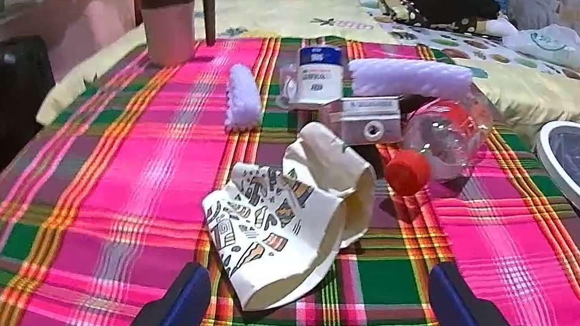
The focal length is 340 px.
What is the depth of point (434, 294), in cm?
10.4
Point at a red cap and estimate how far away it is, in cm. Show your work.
Position in the image: (407, 172)
Edge pixels: (392, 188), (424, 156)
Span in the image = √((424 − 392)² + (188 − 156)²) = 45 px
True span ≈ 3.1 cm
Distance from the camera = focal length × true span ÷ span in the image = 340 × 3.1 ÷ 45 = 23.4 cm
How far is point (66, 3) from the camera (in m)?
0.716
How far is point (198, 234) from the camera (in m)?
0.221
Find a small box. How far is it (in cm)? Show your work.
Position in the image: (361, 119)
Edge pixels: (358, 97), (361, 144)
Span in the image = √((361 − 358)² + (144 − 97)²) = 47 px
True span ≈ 3.6 cm
Distance from the camera = focal length × true span ÷ span in the image = 340 × 3.6 ÷ 47 = 26.0 cm
